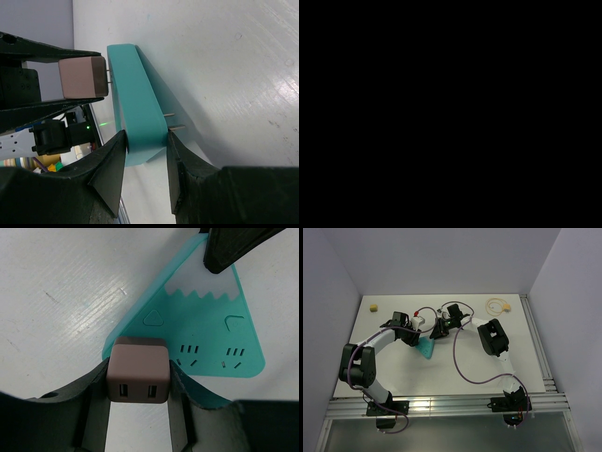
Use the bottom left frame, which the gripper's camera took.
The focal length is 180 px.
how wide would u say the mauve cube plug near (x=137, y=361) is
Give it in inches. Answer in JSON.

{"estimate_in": 1.5}

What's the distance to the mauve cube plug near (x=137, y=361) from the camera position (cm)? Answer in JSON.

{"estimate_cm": 11.8}

